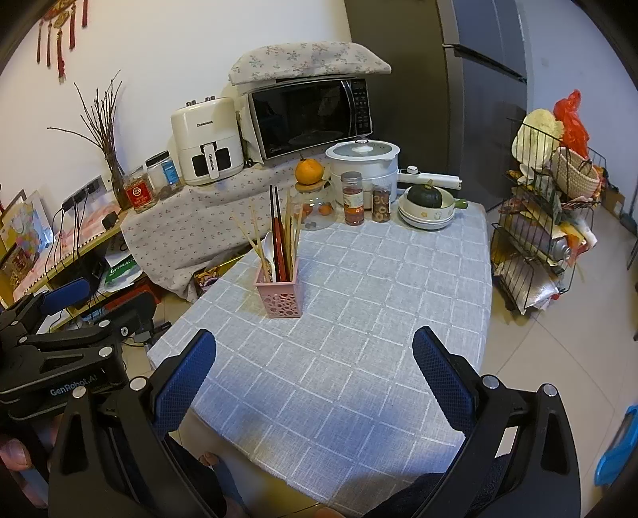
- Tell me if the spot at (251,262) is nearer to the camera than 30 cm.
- No.
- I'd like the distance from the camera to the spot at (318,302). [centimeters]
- 50.0 cm.
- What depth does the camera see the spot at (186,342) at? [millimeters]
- 458 mm.
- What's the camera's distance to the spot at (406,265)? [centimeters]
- 53.9 cm.
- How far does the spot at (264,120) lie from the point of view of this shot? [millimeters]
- 670 mm.
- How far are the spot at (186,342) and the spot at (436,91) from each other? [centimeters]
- 109.6 cm.
